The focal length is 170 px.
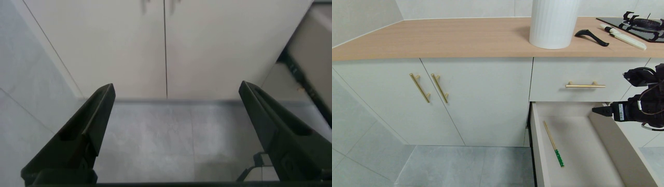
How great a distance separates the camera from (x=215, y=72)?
65.8cm

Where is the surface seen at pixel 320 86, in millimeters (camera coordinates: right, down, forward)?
(418, -21, 455)

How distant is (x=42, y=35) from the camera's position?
53.8cm

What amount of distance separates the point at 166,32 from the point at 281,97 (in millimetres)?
605

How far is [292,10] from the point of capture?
474mm

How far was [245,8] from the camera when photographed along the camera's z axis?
1.547 feet

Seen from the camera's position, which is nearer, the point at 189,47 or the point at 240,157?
the point at 189,47

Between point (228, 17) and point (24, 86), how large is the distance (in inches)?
25.57

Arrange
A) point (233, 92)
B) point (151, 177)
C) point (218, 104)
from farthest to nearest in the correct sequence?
point (218, 104) > point (233, 92) > point (151, 177)

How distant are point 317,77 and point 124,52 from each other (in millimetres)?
585

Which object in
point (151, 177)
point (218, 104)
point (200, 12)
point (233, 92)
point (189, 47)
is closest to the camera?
point (200, 12)

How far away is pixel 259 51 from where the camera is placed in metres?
0.582

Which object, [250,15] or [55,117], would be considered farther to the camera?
[55,117]

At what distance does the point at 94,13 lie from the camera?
487mm

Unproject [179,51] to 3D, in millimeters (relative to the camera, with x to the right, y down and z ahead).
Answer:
(47, -149, 583)

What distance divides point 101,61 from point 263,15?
543 mm

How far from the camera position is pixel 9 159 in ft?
1.587

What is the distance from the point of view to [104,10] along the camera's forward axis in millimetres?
479

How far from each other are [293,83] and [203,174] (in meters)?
0.518

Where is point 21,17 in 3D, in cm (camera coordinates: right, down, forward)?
(-42.2, -22.5, 49.5)

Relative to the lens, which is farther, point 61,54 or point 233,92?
point 233,92

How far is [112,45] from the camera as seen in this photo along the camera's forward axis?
567 mm

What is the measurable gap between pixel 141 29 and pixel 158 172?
20.69 inches
